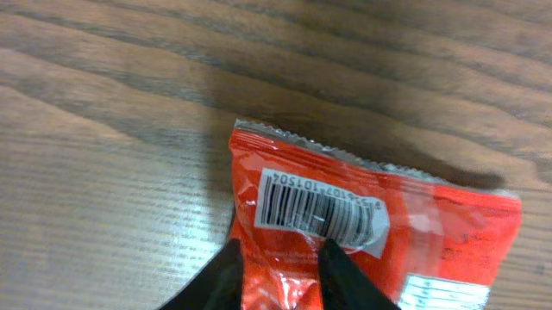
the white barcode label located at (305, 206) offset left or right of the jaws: 1.0 centimeters right
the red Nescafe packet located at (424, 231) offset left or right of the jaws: 5.5 centimeters right
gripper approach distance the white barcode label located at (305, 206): 0.7 centimeters
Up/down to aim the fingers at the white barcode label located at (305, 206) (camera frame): Up
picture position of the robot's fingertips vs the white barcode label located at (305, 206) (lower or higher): Lower
